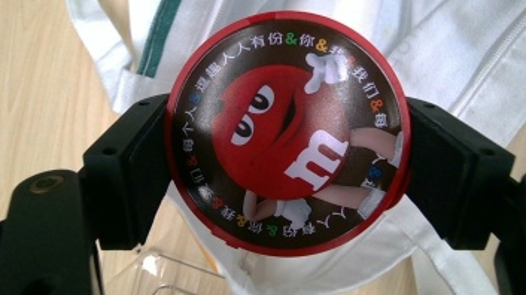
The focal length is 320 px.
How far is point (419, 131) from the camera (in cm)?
7.8
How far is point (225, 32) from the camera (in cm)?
7.9
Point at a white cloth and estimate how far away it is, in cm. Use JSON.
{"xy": [458, 2], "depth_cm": 19.6}
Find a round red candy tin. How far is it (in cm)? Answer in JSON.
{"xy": [286, 116], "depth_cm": 7.6}
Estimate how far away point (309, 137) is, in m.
0.076
